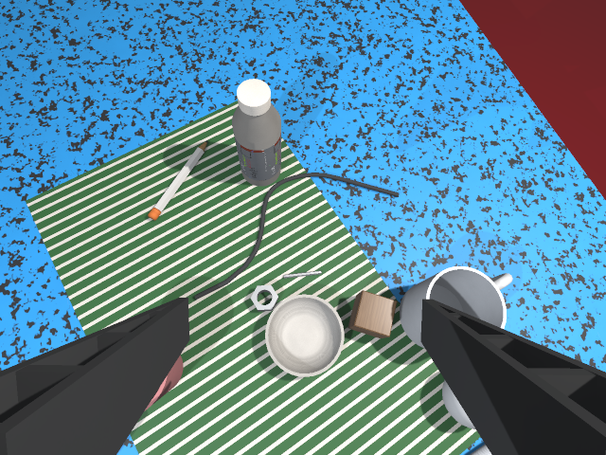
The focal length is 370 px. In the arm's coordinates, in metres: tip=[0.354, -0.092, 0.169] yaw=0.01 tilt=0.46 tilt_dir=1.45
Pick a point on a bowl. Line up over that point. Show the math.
Bowl: at (304, 336)
Where the gripper would land: (289, 342)
Error right in the image ≈ 0.015 m
Error up in the image ≈ 0.007 m
Image right, in the arm's axes = (cos(yaw), sin(yaw)) = (cos(0.01), sin(0.01)) = (1.000, 0.010)
Image up, in the arm's axes = (-sin(yaw), cos(yaw)) = (-0.010, 1.000)
Move = error right × image right + error up × image up = 0.015 × (1.000, 0.010) + 0.007 × (-0.010, 1.000) = (0.015, 0.007) m
Target = tip + move = (0.354, -0.092) + (0.015, 0.007) = (0.369, -0.085) m
Length of the move = √(0.015² + 0.007²) = 0.017 m
Lined up before the move (within 0.02 m)? 0.017 < 0.02, so yes
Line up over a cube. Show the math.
Cube: at (372, 315)
Where the gripper would land: (289, 342)
Error right in the image ≈ 0.081 m
Error up in the image ≈ 0.026 m
Image right, in the arm's axes = (cos(yaw), sin(yaw)) = (cos(0.01), sin(0.01)) = (1.000, 0.010)
Image up, in the arm's axes = (-sin(yaw), cos(yaw)) = (-0.010, 1.000)
Move = error right × image right + error up × image up = 0.081 × (1.000, 0.010) + 0.026 × (-0.010, 1.000) = (0.081, 0.027) m
Target = tip + move = (0.354, -0.092) + (0.081, 0.027) = (0.435, -0.065) m
Length of the move = √(0.081² + 0.027²) = 0.085 m
Lined up before the move (within 0.02 m)? 0.085 ≥ 0.02, so no
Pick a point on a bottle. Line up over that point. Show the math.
Bottle: at (258, 133)
Where the gripper would land: (289, 342)
Error right in the image ≈ -0.036 m
Error up in the image ≈ 0.186 m
Image right, in the arm's axes = (cos(yaw), sin(yaw)) = (cos(0.01), sin(0.01)) = (1.000, 0.010)
Image up, in the arm's axes = (-sin(yaw), cos(yaw)) = (-0.010, 1.000)
Move = error right × image right + error up × image up = -0.036 × (1.000, 0.010) + 0.186 × (-0.010, 1.000) = (-0.038, 0.186) m
Target = tip + move = (0.354, -0.092) + (-0.038, 0.186) = (0.316, 0.094) m
Length of the move = √((-0.038)² + 0.186²) = 0.190 m
Lined up before the move (within 0.02 m)? 0.190 ≥ 0.02, so no
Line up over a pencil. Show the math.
Pencil: at (177, 182)
Where the gripper would land: (289, 342)
Error right in the image ≈ -0.135 m
Error up in the image ≈ 0.178 m
Image right, in the arm's axes = (cos(yaw), sin(yaw)) = (cos(0.01), sin(0.01)) = (1.000, 0.010)
Image up, in the arm's axes = (-sin(yaw), cos(yaw)) = (-0.010, 1.000)
Move = error right × image right + error up × image up = -0.135 × (1.000, 0.010) + 0.178 × (-0.010, 1.000) = (-0.137, 0.177) m
Target = tip + move = (0.354, -0.092) + (-0.137, 0.177) = (0.217, 0.085) m
Length of the move = √((-0.137)² + 0.177²) = 0.224 m
Lined up before the move (within 0.02 m)? 0.224 ≥ 0.02, so no
